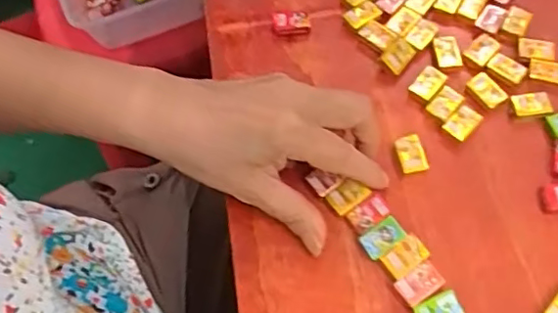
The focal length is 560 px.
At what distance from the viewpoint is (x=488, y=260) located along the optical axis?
0.319 metres

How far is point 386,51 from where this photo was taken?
37.3cm

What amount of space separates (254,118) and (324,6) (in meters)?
0.153

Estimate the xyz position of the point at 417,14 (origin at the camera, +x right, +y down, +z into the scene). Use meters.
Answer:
(0.101, -0.104, 0.394)

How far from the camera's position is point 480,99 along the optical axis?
361mm

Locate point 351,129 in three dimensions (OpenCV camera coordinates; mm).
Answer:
(44, -16, 325)

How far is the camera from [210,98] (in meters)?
0.312

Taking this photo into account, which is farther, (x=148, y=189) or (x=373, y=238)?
(x=148, y=189)

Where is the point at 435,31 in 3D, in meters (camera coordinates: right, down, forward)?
(0.112, -0.090, 0.387)

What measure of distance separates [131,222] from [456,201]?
24.8 cm

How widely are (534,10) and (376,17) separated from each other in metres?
0.116

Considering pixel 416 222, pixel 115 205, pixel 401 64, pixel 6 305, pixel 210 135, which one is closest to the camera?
pixel 6 305

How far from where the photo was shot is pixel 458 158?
0.348 metres

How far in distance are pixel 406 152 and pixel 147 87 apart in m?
0.159

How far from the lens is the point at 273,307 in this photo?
328 mm

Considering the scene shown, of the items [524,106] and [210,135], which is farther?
[524,106]

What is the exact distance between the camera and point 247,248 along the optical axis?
0.340m

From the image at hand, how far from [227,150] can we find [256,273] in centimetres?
7.8

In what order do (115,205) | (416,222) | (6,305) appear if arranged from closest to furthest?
(6,305), (416,222), (115,205)

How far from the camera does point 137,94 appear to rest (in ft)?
1.040

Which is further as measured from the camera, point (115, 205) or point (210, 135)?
point (115, 205)

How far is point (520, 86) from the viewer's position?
1.193 ft

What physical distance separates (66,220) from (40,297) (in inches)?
6.00
